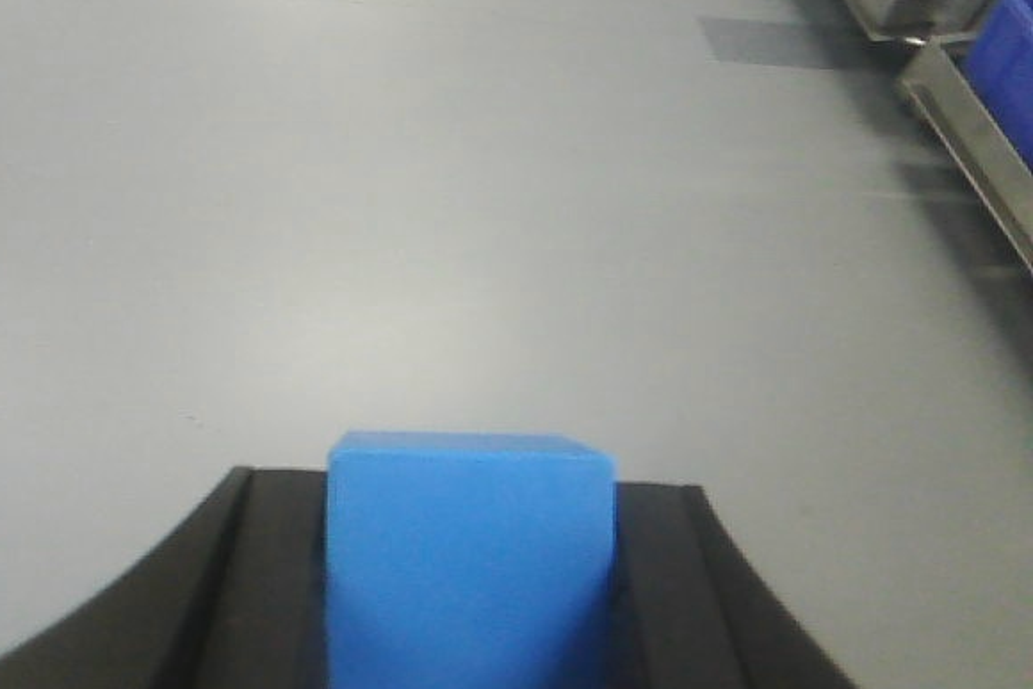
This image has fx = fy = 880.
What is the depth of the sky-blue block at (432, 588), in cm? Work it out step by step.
Actual size ≈ 3.4 cm
Edge pixels: (328, 587), (606, 591)
Size in pixels = sqrt((606 - 328)^2 + (591 - 587)^2) = 278 px
Distance from the camera = focal length * actual size / size in pixels = 880 * 3.4 / 278 = 10.8 cm
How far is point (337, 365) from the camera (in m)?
1.304
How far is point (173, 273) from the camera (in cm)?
134.0
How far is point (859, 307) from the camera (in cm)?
156.5
